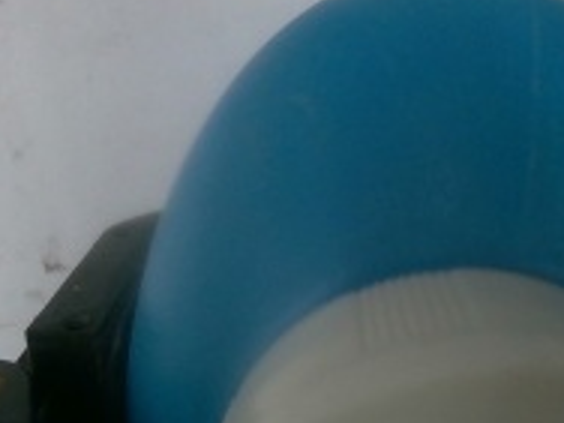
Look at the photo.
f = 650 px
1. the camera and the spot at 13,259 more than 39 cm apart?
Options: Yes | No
No
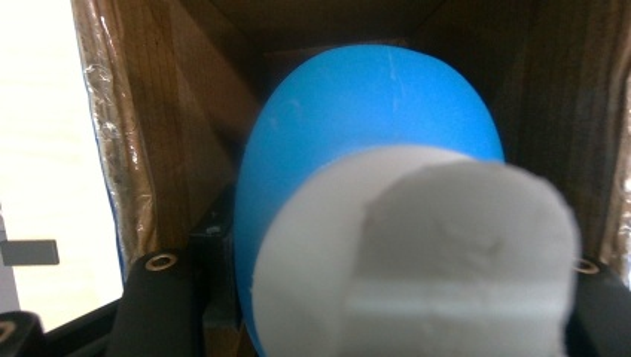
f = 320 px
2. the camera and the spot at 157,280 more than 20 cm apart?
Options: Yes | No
No
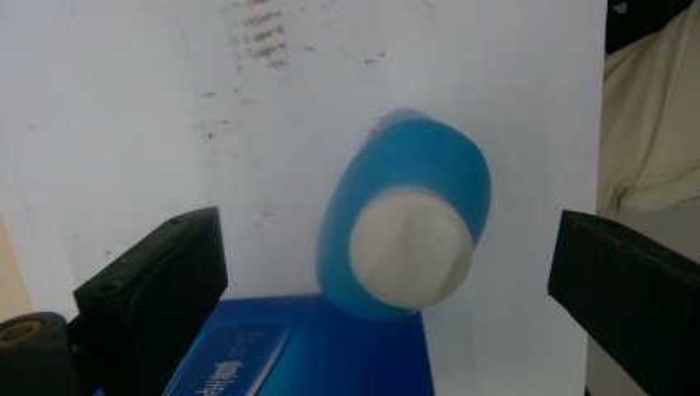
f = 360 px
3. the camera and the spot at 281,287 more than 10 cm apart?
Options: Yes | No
Yes
